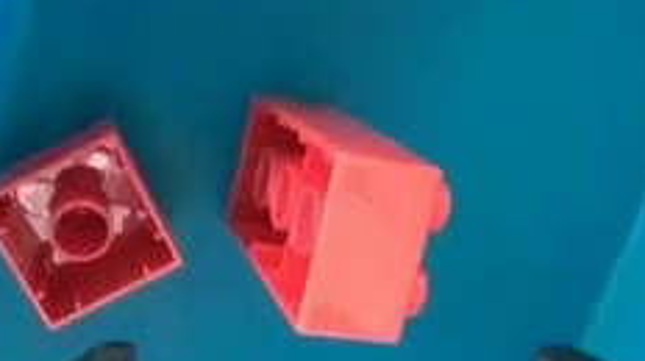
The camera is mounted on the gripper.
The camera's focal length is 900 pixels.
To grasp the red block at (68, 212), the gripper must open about 32 millimetres.
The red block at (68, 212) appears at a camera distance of 189 millimetres.
